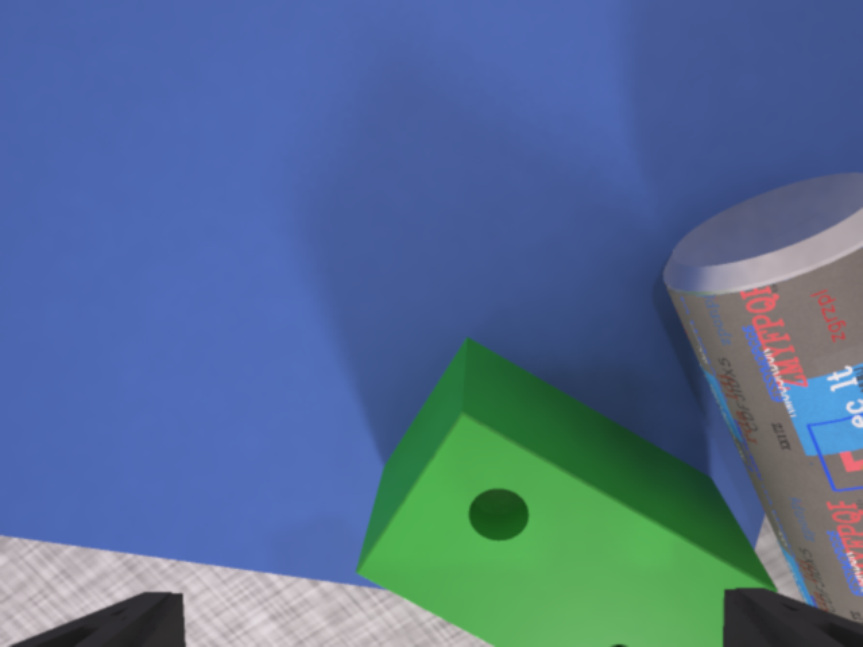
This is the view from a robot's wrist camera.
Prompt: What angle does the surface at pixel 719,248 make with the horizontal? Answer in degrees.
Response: approx. 90°

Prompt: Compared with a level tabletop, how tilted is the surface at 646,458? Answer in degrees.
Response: approx. 90°

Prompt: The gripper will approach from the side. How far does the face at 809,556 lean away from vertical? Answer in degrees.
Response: approx. 30°

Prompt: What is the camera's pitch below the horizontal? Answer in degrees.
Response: approx. 72°

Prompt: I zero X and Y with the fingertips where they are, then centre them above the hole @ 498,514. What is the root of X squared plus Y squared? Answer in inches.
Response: approx. 0.6 in

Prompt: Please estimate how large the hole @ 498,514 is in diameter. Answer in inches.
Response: approx. 0.5 in

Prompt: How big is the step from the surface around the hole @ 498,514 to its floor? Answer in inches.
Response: approx. 0.4 in

